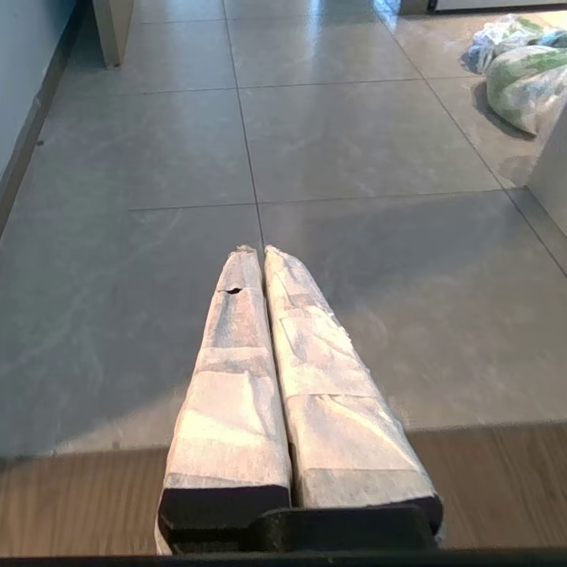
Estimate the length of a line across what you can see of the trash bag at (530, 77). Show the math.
Real size ≈ 24.7 cm
Opposite edges: (507, 121), (547, 46)
Size in pixels = √((547 − 507)² + (121 − 46)²) = 85 px
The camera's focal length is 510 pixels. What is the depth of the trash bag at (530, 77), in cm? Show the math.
Depth = focal length × real size / size in pixels = 510 × 24.7 / 85 = 148.2 cm
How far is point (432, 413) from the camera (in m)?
0.84
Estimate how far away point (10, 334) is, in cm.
98.5
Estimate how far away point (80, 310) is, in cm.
102.2
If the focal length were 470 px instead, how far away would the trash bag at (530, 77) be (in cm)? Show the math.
Depth = focal length × real size / size in pixels = 470 × 24.7 / 85 = 136.6 cm
